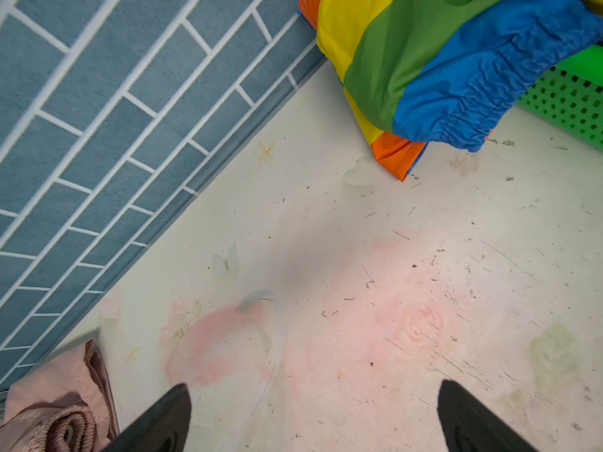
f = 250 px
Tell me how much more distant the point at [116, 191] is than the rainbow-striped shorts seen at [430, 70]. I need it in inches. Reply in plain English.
In this image, the point at [116, 191] is behind the rainbow-striped shorts seen at [430, 70] by roughly 7 inches.
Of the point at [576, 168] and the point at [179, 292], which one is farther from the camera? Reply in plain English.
Between the point at [179, 292] and the point at [576, 168], the object deeper in the scene is the point at [179, 292].
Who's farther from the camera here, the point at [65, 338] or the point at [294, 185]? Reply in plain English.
Measured from the camera, the farther of the point at [65, 338] and the point at [294, 185] is the point at [65, 338].
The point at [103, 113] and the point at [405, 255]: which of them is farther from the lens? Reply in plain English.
Of the point at [103, 113] and the point at [405, 255], the one with the larger depth is the point at [103, 113].
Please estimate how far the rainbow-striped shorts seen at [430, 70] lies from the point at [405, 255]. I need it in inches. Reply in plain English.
As the crow flies, the rainbow-striped shorts seen at [430, 70] to the point at [405, 255] is 6 inches.
